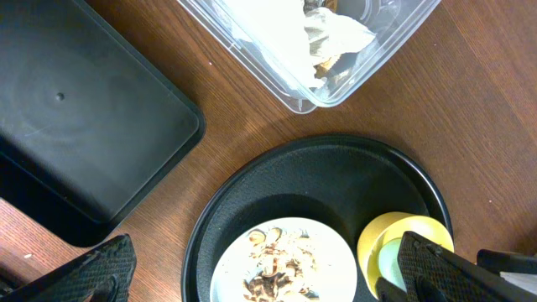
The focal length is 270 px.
(1) Would nudging the camera leftward bring the shallow black rectangular tray seen at [101, 124] closer to the middle of the view?
A) yes
B) no
Solution: A
(2) To drag the shallow black rectangular tray seen at [101, 124] toward the centre of the photo, which way should it be pulled, left or right?
A) left
B) right
Solution: B
